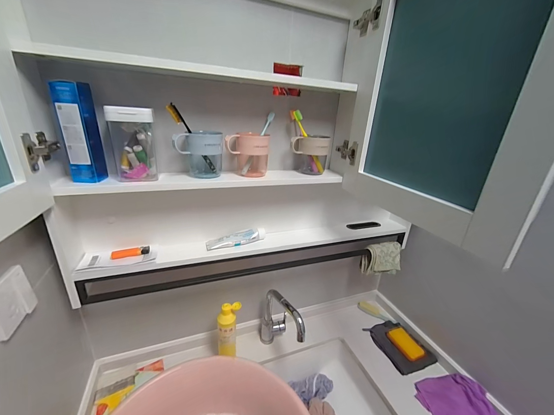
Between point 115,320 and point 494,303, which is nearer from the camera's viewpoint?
point 494,303

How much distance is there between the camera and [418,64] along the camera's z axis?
0.48 m

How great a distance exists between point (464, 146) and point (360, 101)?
0.26 metres

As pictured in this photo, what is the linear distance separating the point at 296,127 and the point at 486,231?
48.3 cm

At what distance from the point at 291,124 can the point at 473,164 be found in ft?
1.39

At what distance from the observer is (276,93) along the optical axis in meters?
0.67

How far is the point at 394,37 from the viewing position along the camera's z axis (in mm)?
506

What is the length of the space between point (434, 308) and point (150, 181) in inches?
36.71

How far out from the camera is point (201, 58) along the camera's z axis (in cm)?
58.2

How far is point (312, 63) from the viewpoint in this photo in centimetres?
64.0

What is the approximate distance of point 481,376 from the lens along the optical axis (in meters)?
0.69

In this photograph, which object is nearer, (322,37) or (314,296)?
(322,37)

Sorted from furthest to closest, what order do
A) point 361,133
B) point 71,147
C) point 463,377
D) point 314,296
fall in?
1. point 314,296
2. point 463,377
3. point 361,133
4. point 71,147

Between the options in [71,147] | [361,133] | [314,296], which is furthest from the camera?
[314,296]

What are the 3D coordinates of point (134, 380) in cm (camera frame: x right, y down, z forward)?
(-40.7, 49.5, 68.7)

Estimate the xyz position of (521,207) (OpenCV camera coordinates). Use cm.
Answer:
(32.2, 0.0, 31.7)

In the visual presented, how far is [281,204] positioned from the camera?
83.5 cm

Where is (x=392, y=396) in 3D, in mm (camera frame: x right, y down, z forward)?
(331, 544, 691)

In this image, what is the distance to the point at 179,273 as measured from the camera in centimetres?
78.4

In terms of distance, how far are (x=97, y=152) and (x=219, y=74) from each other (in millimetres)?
321

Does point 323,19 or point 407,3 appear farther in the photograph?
point 323,19

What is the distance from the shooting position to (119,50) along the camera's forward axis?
1.714ft

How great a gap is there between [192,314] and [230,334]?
0.743ft
